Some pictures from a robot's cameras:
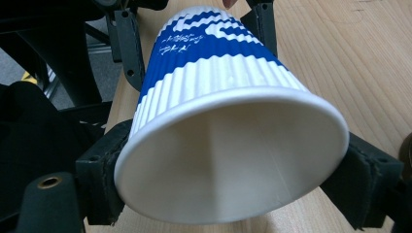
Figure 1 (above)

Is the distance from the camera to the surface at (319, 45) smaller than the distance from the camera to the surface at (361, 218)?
No.
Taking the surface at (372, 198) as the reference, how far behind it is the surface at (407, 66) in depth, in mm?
147
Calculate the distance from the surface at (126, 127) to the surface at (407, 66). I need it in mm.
270
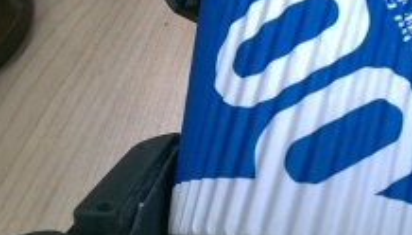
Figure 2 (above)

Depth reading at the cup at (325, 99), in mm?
64
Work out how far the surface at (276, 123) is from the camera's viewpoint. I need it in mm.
66
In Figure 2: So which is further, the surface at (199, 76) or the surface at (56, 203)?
surface at (56, 203)
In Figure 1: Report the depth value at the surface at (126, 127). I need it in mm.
78
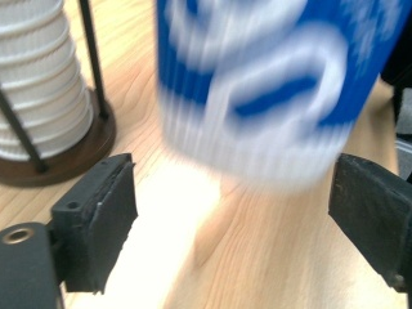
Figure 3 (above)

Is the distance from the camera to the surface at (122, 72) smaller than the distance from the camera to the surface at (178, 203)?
No.
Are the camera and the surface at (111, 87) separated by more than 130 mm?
Yes.
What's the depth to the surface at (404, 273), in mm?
70
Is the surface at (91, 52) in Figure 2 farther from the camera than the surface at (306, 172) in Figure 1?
Yes.
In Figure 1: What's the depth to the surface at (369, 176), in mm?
61
